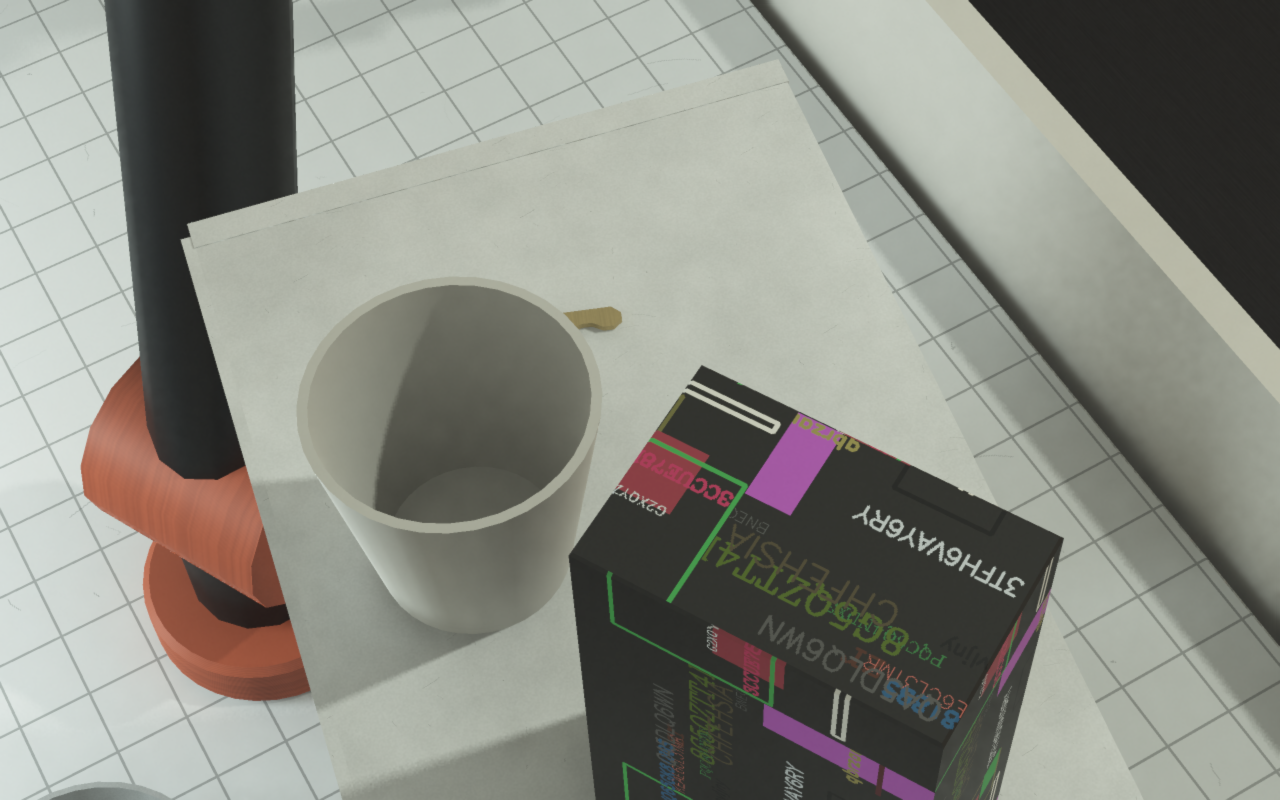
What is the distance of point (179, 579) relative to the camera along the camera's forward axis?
120.9 centimetres

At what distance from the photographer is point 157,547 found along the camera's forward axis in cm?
122.0

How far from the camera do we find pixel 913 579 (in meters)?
0.506

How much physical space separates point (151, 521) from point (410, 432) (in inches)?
17.63

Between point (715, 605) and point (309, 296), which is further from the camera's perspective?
point (309, 296)

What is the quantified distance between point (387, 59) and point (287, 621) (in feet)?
1.370

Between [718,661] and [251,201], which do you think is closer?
[718,661]

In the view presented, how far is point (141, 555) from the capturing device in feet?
4.127

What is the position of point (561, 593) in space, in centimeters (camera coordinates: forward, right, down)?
(69.2, -2.4, 5.8)

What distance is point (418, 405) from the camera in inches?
27.02

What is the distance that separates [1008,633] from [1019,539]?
23 millimetres

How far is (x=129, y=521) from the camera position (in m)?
1.117

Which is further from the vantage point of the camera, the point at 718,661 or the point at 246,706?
the point at 246,706

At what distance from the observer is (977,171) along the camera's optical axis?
1310 millimetres

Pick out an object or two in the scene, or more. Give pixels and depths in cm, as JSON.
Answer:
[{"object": "cup", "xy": [456, 444], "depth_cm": 70.4}]

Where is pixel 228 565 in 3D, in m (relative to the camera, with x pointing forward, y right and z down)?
(1.090, -0.195, 0.078)

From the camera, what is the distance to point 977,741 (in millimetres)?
533

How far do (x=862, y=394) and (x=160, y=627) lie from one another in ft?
1.900
